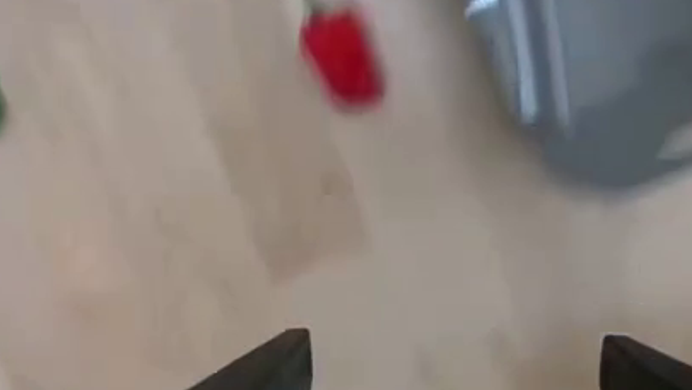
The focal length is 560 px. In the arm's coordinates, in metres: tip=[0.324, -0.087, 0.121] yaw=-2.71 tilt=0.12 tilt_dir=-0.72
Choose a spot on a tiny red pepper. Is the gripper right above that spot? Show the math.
Tiny red pepper: pixel (337, 48)
Where the gripper would land: (452, 230)
Gap right in the picture ≈ -0.041 m
Gap up in the picture ≈ 0.068 m
Picture right, in the arm's axes = (cos(yaw), sin(yaw)) = (cos(-2.71), sin(-2.71)) = (-0.908, -0.418)
Picture up, in the arm's axes = (-sin(yaw), cos(yaw)) = (0.418, -0.908)
Move = gap right × picture right + gap up × picture up = -0.041 × (-0.908, -0.418) + 0.068 × (0.418, -0.908) = (0.066, -0.045) m
Target = tip + move = (0.324, -0.087) + (0.066, -0.045) = (0.390, -0.132) m
Length of the move = √(0.066² + (-0.045)²) = 0.080 m
Lined up (within 0.02 m)? 0.080 ≥ 0.02, so no
